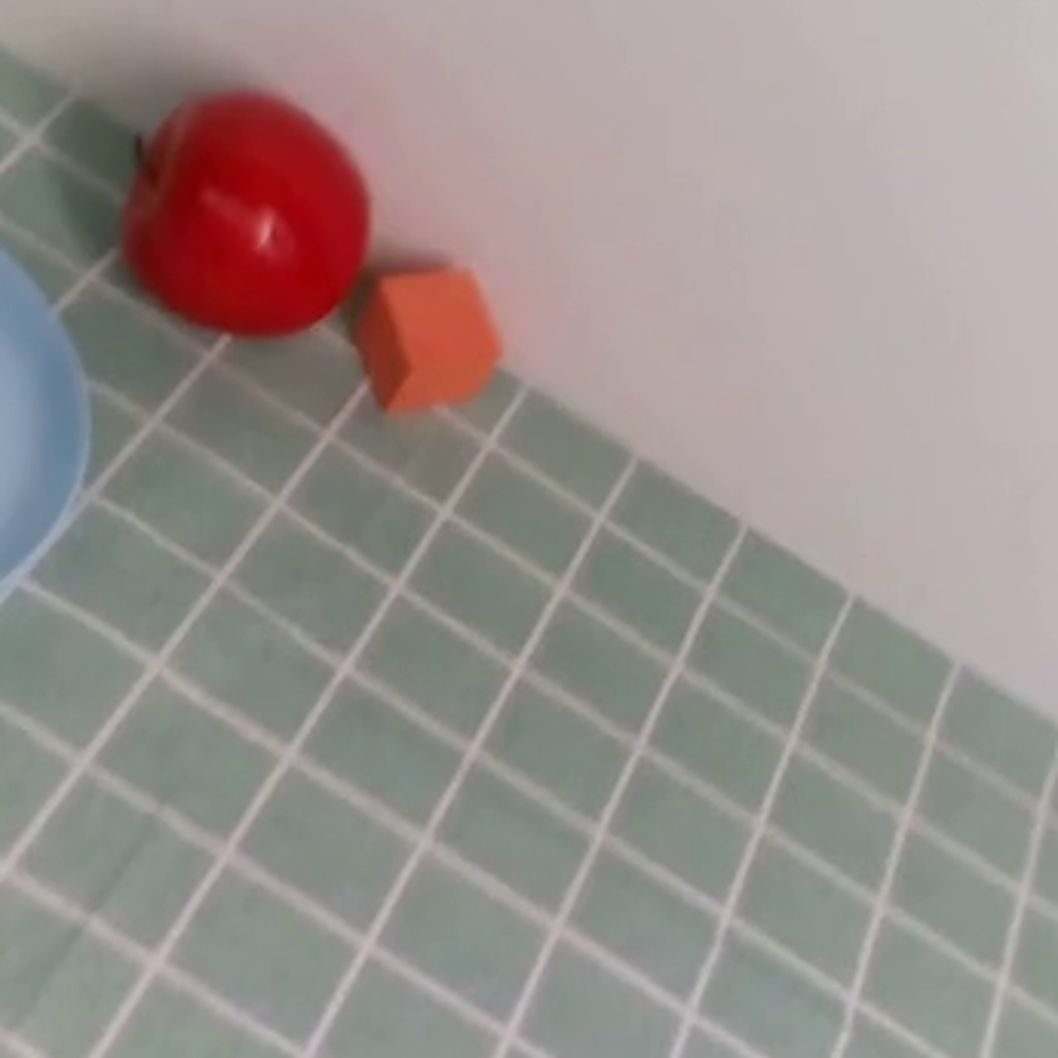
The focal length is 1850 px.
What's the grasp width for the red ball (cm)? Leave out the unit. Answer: 8
